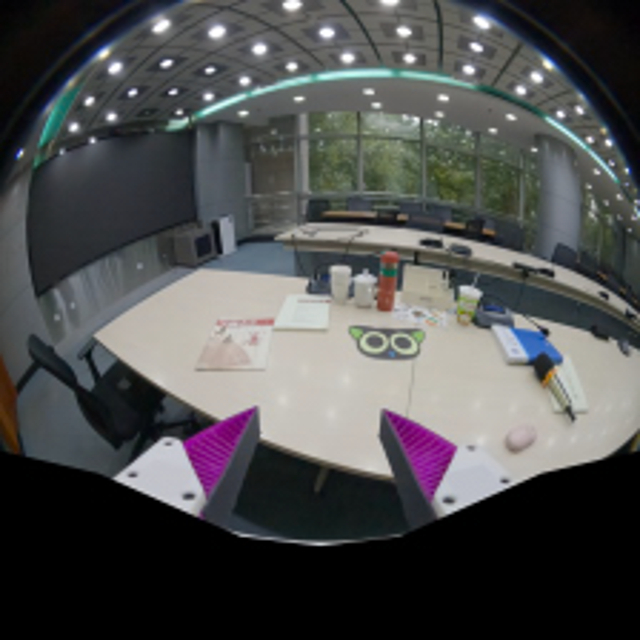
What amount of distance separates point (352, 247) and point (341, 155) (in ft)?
12.496

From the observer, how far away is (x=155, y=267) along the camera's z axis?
3.669 m

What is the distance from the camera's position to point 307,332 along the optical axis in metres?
0.811

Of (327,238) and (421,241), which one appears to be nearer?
(421,241)

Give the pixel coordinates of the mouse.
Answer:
(521, 444)

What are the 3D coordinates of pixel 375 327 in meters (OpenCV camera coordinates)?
(0.187, 0.027, 0.832)

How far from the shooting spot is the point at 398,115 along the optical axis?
368.1cm

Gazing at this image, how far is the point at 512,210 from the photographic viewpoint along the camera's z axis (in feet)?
12.824

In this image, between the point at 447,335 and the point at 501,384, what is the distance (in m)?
0.272

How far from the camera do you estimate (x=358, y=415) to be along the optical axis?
517 millimetres

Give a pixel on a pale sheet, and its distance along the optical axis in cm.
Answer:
[307,312], 91.1 cm

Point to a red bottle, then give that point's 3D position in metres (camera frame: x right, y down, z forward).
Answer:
(390, 281), at (0.249, -0.135, 0.866)

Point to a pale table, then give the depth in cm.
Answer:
[272, 395], 57.3 cm

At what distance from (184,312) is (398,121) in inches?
214.50

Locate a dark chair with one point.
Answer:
[81, 392]

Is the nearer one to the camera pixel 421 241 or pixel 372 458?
pixel 372 458

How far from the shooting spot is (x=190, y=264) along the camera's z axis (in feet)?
13.109

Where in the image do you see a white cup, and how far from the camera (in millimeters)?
[467, 301], 764 millimeters

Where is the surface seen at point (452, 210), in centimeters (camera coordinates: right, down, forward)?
(284.8, -234.9, 445.6)

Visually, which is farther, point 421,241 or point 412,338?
point 421,241

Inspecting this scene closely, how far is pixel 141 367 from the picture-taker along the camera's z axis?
0.643 meters

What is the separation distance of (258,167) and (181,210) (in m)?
2.179

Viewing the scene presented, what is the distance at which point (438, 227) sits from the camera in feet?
8.358
